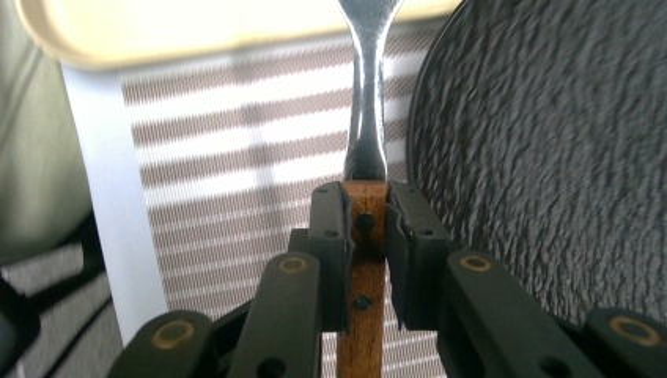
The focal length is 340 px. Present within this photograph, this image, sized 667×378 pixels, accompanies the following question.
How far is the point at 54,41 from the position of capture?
173 millimetres

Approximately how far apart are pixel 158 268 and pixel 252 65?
0.12 metres

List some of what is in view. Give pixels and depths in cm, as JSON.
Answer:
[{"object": "plate", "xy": [551, 158], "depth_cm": 18.5}]

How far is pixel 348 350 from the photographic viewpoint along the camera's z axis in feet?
0.31

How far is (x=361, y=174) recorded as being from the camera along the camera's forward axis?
0.317 feet

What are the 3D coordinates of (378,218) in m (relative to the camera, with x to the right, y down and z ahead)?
(0.013, 0.008, 0.095)

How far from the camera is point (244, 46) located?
0.598 ft

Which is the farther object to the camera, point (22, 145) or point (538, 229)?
point (22, 145)

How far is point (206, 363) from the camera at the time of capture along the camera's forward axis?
0.05 m

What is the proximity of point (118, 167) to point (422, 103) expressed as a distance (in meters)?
0.16

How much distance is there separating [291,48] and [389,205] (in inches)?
5.04

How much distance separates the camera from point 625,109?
0.606 ft

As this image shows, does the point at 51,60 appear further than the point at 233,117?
Yes

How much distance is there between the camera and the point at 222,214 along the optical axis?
187 mm

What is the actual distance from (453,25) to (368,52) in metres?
0.10

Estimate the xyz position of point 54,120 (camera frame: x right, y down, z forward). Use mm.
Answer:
(-203, -50, 247)

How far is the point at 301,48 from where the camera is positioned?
18.5cm
